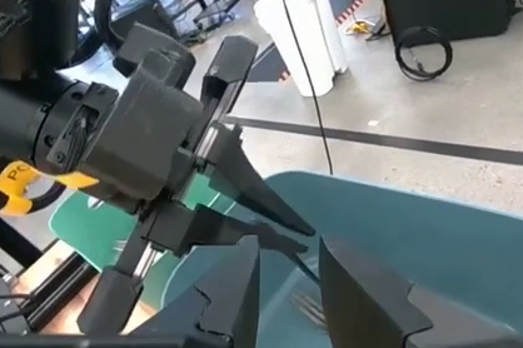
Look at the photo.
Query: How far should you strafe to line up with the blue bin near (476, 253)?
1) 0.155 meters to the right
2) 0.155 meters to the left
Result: 1)
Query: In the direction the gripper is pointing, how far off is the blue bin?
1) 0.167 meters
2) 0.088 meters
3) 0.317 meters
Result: 1)
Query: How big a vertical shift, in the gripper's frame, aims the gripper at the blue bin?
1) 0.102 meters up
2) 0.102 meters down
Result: 2)
